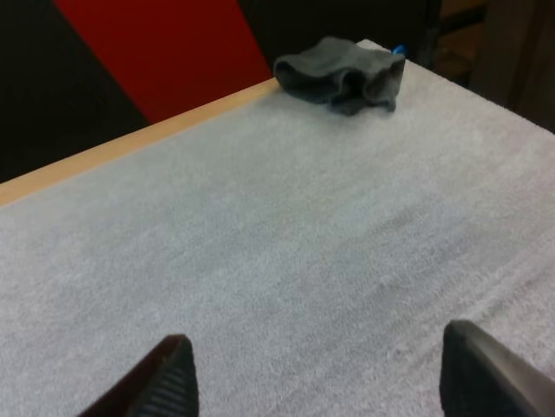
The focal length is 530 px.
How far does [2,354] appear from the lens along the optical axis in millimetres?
411

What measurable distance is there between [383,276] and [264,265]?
4.17 inches

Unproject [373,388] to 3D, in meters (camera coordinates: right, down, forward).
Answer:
(0.065, 0.131, 0.407)

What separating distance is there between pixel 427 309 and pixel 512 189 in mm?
165

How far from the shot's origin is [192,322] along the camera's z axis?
0.451m

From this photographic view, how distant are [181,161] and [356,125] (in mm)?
199

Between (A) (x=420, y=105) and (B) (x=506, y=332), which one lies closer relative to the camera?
(B) (x=506, y=332)

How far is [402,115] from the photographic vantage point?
60.4 centimetres

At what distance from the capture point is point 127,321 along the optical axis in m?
0.447

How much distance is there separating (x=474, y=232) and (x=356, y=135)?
6.65 inches

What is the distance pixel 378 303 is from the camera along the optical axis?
44.9 centimetres

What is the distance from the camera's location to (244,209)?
0.510 meters

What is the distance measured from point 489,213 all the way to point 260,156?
235mm

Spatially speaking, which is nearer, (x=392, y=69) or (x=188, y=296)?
(x=188, y=296)

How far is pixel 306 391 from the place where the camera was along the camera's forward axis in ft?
1.343

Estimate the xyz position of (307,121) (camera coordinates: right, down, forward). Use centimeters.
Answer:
(2.1, -11.0, 60.0)

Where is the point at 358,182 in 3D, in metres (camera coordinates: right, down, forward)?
(0.070, -0.035, 0.532)

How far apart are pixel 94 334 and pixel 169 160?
204 mm

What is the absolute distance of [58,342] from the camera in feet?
1.390

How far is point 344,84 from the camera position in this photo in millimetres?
634
